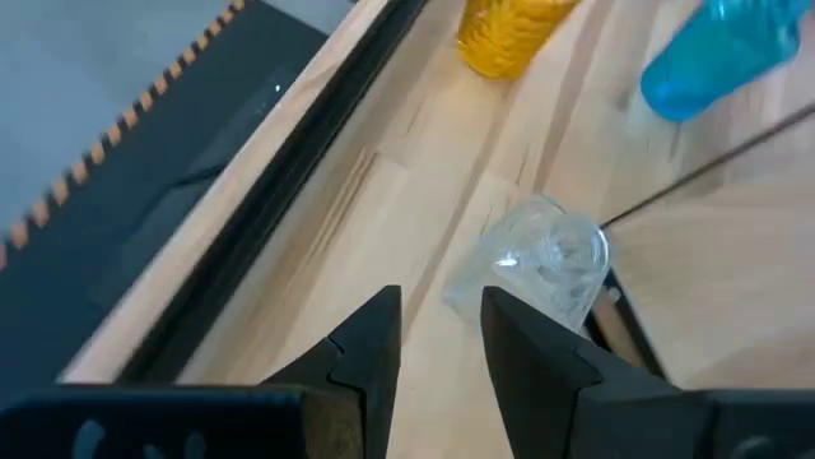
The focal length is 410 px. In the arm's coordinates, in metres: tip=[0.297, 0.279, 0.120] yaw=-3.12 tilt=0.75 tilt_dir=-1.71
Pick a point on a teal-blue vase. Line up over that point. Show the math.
Teal-blue vase: at (736, 38)
Going straight down, the gripper lands at: (395, 357)
Error right in the picture ~ 0.217 m
Error up in the picture ~ 0.197 m
Picture right, in the arm's axes = (cos(yaw), sin(yaw)) = (cos(-3.12), sin(-3.12)) = (-1.000, -0.022)
Picture up, in the arm's axes = (-sin(yaw), cos(yaw)) = (0.022, -1.000)
Move = error right * picture right + error up * picture up = 0.217 * (-1.000, -0.022) + 0.197 * (0.022, -1.000) = (-0.213, -0.202) m
Goal = tip + move = (0.297, 0.279) + (-0.213, -0.202) = (0.084, 0.077) m
Length of the move = sqrt((-0.213)**2 + (-0.202)**2) = 0.294 m
Lined up already (within 0.02 m)? 0.294 >= 0.02, so no
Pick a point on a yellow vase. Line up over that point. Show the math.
Yellow vase: at (507, 27)
Going straight down, the gripper lands at: (395, 357)
Error right in the picture ~ 0.066 m
Error up in the picture ~ 0.203 m
Picture right, in the arm's axes = (cos(yaw), sin(yaw)) = (cos(-3.12), sin(-3.12)) = (-1.000, -0.022)
Picture up, in the arm's axes = (-sin(yaw), cos(yaw)) = (0.022, -1.000)
Move = error right * picture right + error up * picture up = 0.066 * (-1.000, -0.022) + 0.203 * (0.022, -1.000) = (-0.062, -0.204) m
Goal = tip + move = (0.297, 0.279) + (-0.062, -0.204) = (0.235, 0.075) m
Length of the move = sqrt((-0.062)**2 + (-0.204)**2) = 0.213 m
Lined up already (within 0.02 m)? 0.213 >= 0.02, so no
